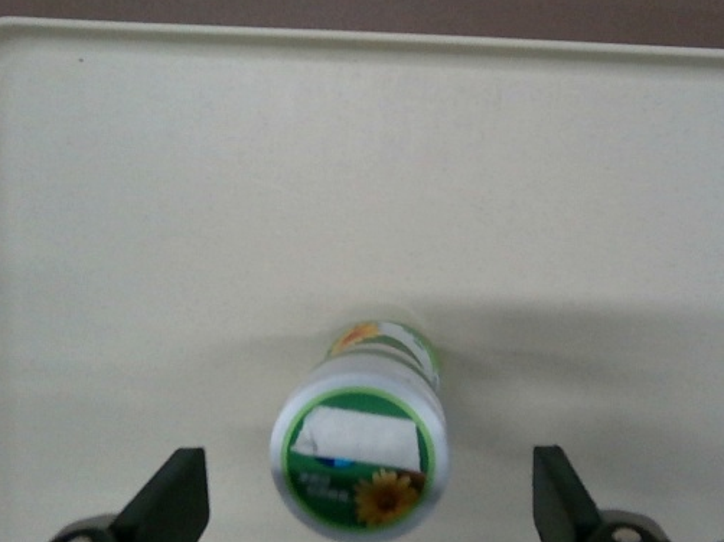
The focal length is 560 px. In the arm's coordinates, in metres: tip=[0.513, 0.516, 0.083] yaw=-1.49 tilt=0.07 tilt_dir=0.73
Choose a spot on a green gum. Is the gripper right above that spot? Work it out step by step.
Green gum: pixel (359, 447)
Where the gripper would land: (375, 440)
Error right in the picture ≈ -0.005 m
Error up in the picture ≈ -0.002 m
Picture right, in the arm's axes = (cos(yaw), sin(yaw)) = (cos(-1.49), sin(-1.49)) = (0.081, -0.997)
Picture up, in the arm's axes = (-sin(yaw), cos(yaw)) = (0.997, 0.081)
Move = error right × picture right + error up × picture up = -0.005 × (0.081, -0.997) + (-0.002) × (0.997, 0.081) = (-0.002, 0.005) m
Goal = tip + move = (0.513, 0.516) + (-0.002, 0.005) = (0.511, 0.521) m
Length of the move = √((-0.002)² + 0.005²) = 0.005 m
Lined up (within 0.02 m)? 0.005 < 0.02, so yes
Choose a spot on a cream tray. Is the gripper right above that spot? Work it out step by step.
Cream tray: pixel (630, 202)
Where the gripper would land: (375, 440)
Error right in the picture ≈ 0.102 m
Error up in the picture ≈ 0.070 m
Picture right, in the arm's axes = (cos(yaw), sin(yaw)) = (cos(-1.49), sin(-1.49)) = (0.081, -0.997)
Picture up, in the arm's axes = (-sin(yaw), cos(yaw)) = (0.997, 0.081)
Move = error right × picture right + error up × picture up = 0.102 × (0.081, -0.997) + 0.070 × (0.997, 0.081) = (0.078, -0.096) m
Goal = tip + move = (0.513, 0.516) + (0.078, -0.096) = (0.591, 0.420) m
Length of the move = √(0.078² + (-0.096)²) = 0.124 m
Lined up (within 0.02 m)? 0.124 ≥ 0.02, so no
